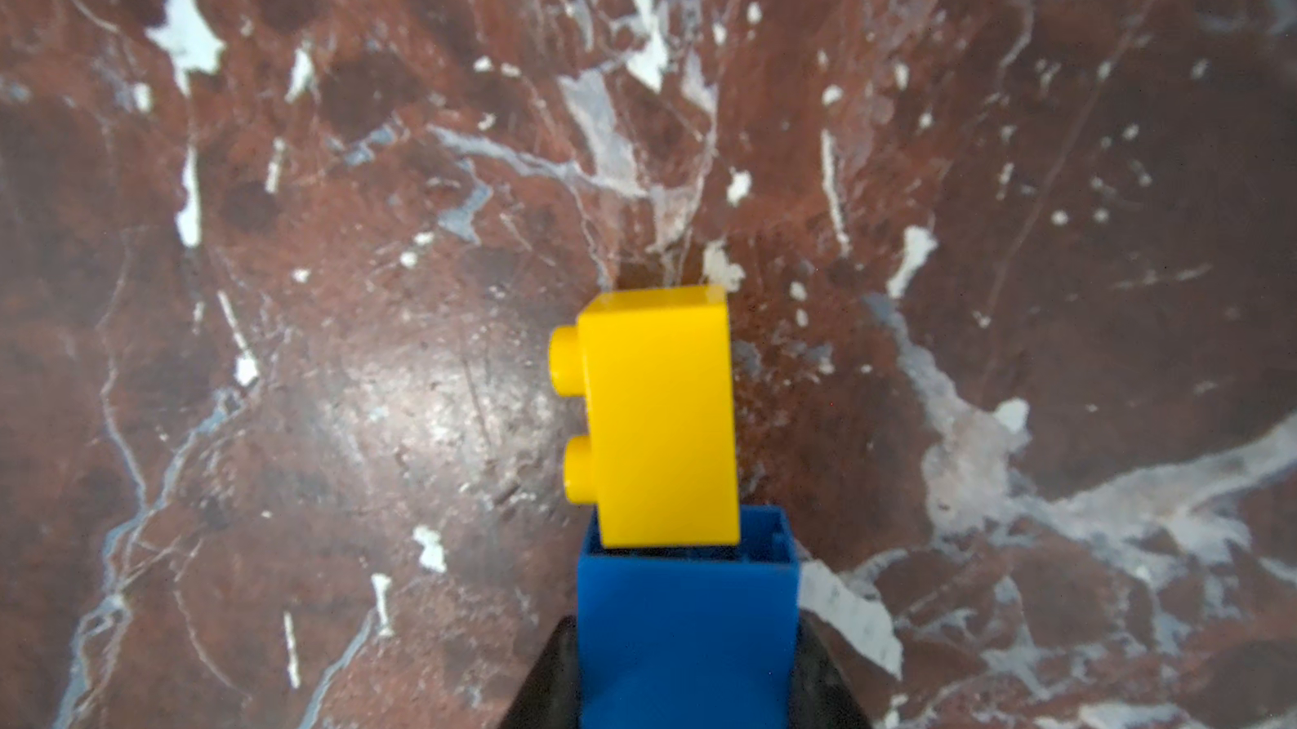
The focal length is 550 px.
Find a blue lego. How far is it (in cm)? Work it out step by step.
Position in the image: (688, 615)
Opposite edges: (578, 646), (795, 646)
Size in pixels = 795 - 578 = 217 px
Actual size ~ 3.2 cm
Depth = focal length * actual size / size in pixels = 550 * 3.2 / 217 = 8.1 cm
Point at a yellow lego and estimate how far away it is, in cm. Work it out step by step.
Position in the image: (639, 357)
Opposite edges: (588, 422), (732, 414)
Size in pixels = sqrt((732 - 588)**2 + (422 - 414)**2) = 144 px
Actual size ~ 1.9 cm
Depth = focal length * actual size / size in pixels = 550 * 1.9 / 144 = 7.3 cm
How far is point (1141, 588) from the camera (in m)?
0.094
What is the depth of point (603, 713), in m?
0.083
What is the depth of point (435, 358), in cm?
8.9
